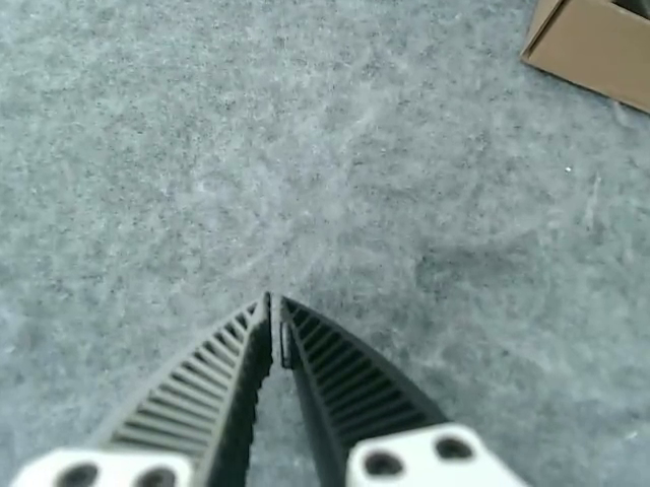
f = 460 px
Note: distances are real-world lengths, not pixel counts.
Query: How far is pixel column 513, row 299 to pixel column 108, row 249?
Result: Roughly 154 mm in a straight line.
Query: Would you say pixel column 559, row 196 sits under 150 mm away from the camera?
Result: No
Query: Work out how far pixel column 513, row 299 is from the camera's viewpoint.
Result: 174 mm or so.
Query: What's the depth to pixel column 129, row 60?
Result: Pixel column 129, row 60 sits about 197 mm away.
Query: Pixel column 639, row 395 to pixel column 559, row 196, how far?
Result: I'd say 79 mm.
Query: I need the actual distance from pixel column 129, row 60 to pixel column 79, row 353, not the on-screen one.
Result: It's about 123 mm.
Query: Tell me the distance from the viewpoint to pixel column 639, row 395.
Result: I'd estimate 165 mm.
